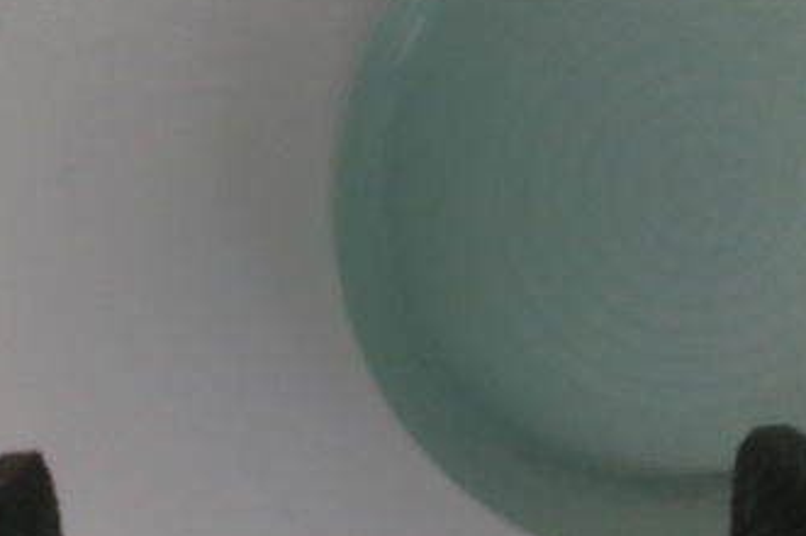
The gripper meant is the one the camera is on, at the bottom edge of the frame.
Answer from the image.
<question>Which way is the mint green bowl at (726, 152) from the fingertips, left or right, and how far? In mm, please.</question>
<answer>Right by 84 mm</answer>
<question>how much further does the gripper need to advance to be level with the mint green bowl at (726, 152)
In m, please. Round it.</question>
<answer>Around 0.16 m</answer>
